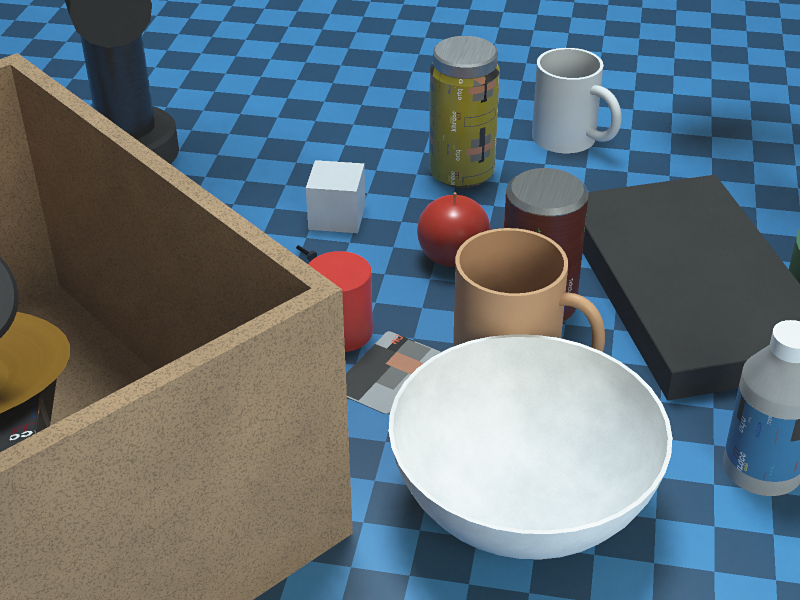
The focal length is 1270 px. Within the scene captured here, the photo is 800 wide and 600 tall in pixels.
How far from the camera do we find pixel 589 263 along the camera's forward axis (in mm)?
1139

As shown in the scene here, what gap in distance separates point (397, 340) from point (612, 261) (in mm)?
200

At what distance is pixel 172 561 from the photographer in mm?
775

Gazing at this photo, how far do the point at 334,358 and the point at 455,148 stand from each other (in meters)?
0.463

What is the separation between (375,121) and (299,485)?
0.596m

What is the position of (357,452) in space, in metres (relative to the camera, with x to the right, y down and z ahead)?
(-0.032, 0.115, 0.960)

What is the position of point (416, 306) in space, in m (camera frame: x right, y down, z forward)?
(0.014, 0.006, 1.096)

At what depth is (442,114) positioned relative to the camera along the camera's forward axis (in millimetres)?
1189

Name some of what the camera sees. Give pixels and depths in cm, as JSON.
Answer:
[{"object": "bowl", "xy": [529, 444], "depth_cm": 95.5}, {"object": "cube", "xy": [336, 196], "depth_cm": 115.7}]

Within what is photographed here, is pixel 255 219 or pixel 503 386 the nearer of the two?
pixel 503 386

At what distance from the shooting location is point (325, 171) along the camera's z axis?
117.7 centimetres

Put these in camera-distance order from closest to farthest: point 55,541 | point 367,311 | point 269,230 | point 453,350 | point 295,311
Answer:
1. point 55,541
2. point 295,311
3. point 453,350
4. point 367,311
5. point 269,230

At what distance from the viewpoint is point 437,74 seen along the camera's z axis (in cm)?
117.3

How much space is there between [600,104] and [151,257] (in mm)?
612

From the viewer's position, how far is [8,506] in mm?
661

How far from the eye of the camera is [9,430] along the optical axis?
80.8 centimetres

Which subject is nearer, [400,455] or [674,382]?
[400,455]

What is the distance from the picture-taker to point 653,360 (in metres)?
1.018
